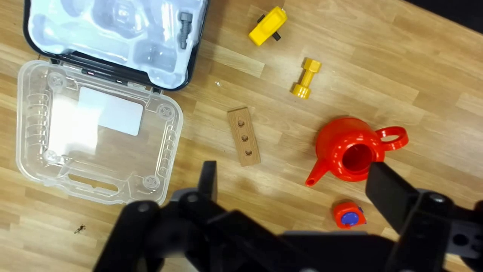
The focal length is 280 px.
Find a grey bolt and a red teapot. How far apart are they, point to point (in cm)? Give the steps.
Grey bolt: pixel (184, 30), depth ≈ 44.1 cm
Red teapot: pixel (345, 139), depth ≈ 45.9 cm
Difference in the image plane ≈ 31.7 cm
Depth difference = 45.9 − 44.1 = 1.8 cm
Straight-line distance = √(difference in the image plane² + depth difference²) = √(31.7² + 1.8²) = 31.8 cm
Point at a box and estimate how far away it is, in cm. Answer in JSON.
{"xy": [113, 72], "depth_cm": 46.9}
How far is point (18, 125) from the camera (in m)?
0.519
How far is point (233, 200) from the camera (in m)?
0.589
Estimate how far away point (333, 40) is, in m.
0.482
